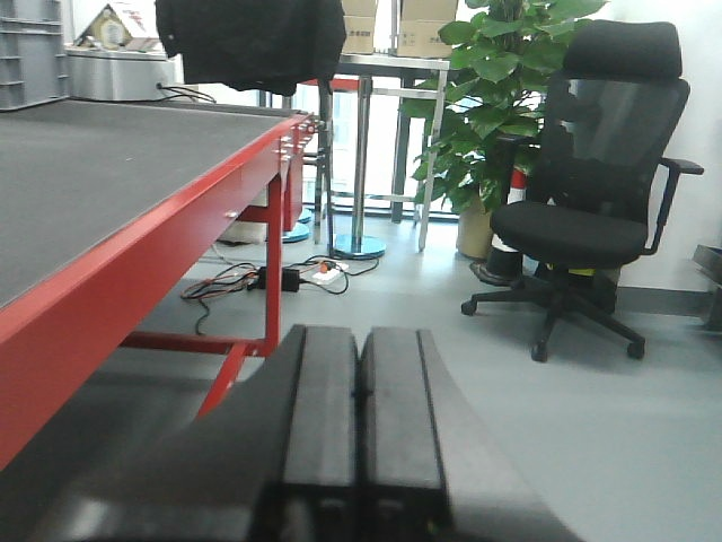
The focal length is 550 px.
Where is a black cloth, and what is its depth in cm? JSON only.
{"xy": [269, 45], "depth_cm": 167.4}
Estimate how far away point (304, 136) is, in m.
1.751
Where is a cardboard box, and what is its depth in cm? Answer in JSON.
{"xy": [359, 27], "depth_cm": 258.0}
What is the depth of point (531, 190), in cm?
229.1
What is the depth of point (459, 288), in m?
2.512
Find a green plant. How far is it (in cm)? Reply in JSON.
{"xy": [510, 47], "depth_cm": 260.5}
